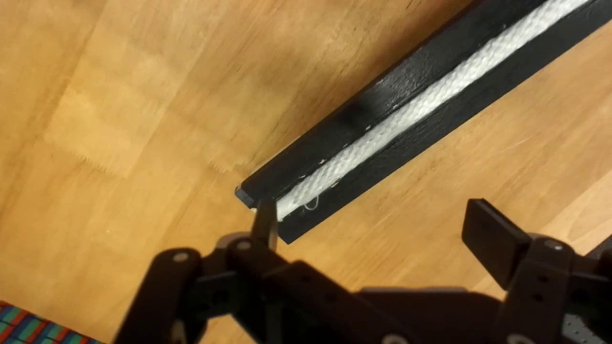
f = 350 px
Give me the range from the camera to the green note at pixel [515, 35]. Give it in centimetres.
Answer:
Not in view
